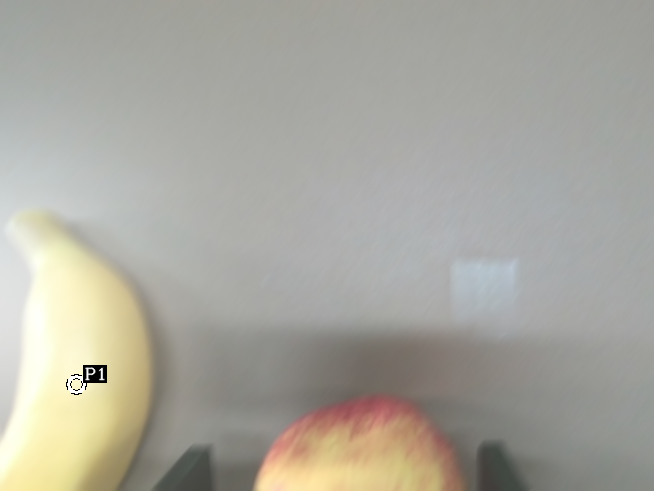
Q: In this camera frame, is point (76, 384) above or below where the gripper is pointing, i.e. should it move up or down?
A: That's a move up.
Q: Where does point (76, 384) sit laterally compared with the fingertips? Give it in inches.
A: Close to 3.6 inches to the left.
